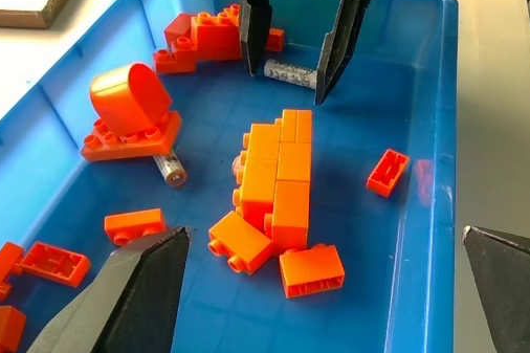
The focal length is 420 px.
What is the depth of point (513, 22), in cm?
38.5
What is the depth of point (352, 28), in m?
0.26
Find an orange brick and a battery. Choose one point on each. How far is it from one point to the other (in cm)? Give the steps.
Orange brick: pixel (237, 240), depth ≈ 21.4 cm
Battery: pixel (170, 166), depth ≈ 24.6 cm
Gap across the image ≈ 6.2 cm
Depth gap = 24.6 − 21.4 = 3.2 cm
Distance = √(gap across the image² + depth gap²) = √(6.2² + 3.2²) = 7.0 cm
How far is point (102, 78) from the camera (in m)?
0.23
